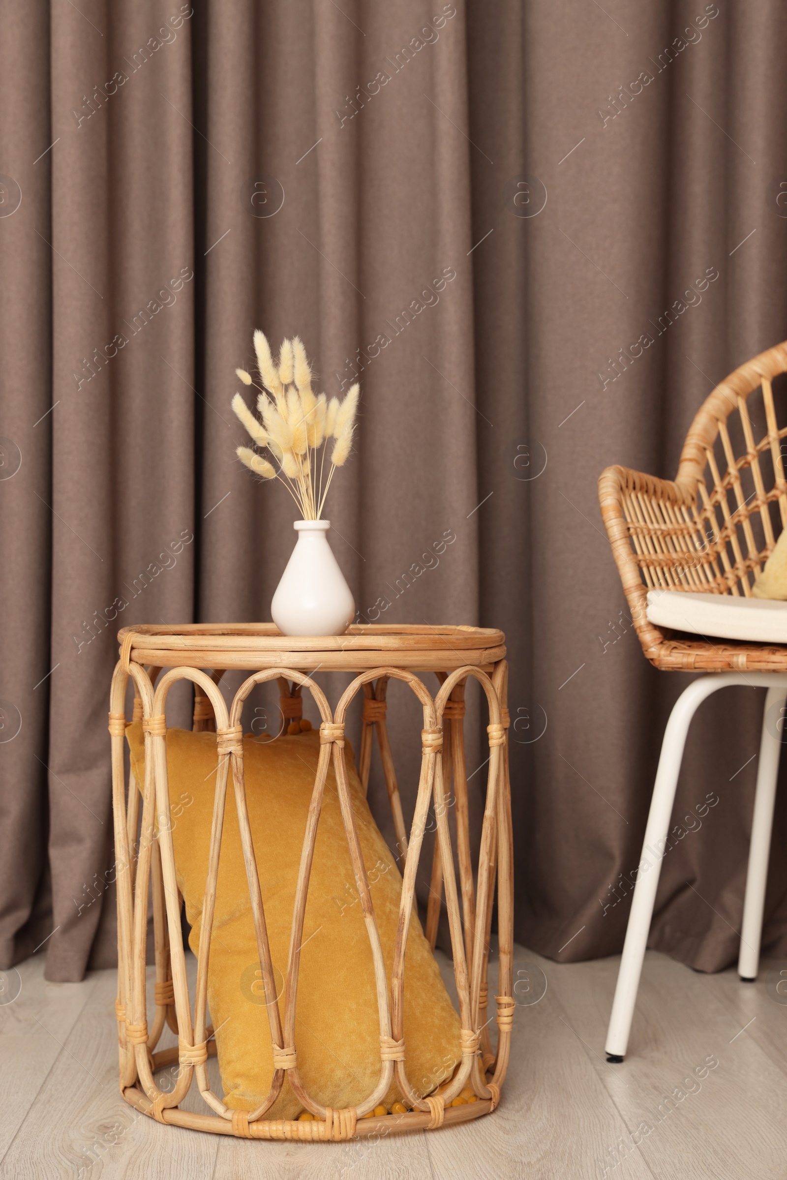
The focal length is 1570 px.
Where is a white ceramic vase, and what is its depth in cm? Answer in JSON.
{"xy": [313, 587], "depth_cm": 164.2}
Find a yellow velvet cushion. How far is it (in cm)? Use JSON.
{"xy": [324, 927], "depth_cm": 162.9}
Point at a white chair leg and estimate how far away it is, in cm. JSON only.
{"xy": [655, 857], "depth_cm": 172.7}
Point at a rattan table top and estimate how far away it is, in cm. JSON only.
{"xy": [313, 648], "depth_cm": 152.6}
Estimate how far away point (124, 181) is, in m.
2.06
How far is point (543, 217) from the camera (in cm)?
214.9
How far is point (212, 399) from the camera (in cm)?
208.5
